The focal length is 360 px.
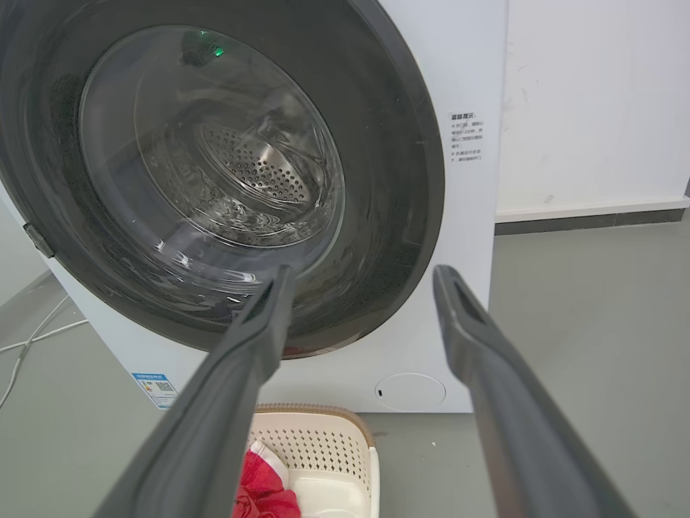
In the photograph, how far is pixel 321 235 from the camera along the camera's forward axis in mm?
444

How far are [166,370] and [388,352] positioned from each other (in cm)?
40.0

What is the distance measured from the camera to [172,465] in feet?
0.21

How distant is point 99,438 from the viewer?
0.73 metres

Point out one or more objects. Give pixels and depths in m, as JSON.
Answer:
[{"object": "basket", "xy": [324, 452], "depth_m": 0.560}]

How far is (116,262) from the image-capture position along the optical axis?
0.47 meters

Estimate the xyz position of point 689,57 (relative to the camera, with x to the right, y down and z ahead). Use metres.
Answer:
(0.774, -0.452, 0.730)

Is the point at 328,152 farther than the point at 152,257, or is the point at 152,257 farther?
the point at 152,257

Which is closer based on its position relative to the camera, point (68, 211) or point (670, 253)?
point (68, 211)

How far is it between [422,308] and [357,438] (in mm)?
215

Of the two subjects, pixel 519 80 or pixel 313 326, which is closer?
pixel 313 326

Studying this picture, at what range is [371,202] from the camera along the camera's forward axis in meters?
0.36

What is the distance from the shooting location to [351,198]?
374mm

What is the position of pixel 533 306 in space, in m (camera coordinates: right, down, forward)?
(0.429, 0.107, 0.791)

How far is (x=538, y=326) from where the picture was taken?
0.74 m

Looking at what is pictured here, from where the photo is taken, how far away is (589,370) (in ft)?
2.08

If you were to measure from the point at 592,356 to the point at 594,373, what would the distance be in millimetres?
39

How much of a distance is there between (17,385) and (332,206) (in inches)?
41.20
